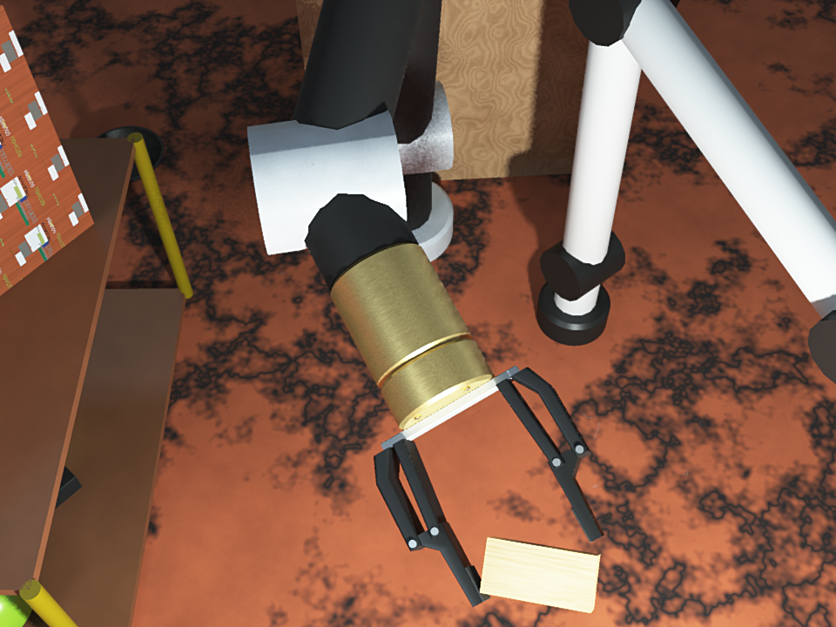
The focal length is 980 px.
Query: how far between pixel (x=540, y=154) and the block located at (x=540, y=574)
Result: 61.6 centimeters
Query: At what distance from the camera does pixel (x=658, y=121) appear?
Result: 115.1 centimeters
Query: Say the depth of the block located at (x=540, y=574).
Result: 55.4 centimeters
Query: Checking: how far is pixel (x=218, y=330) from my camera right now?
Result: 98.1 centimeters
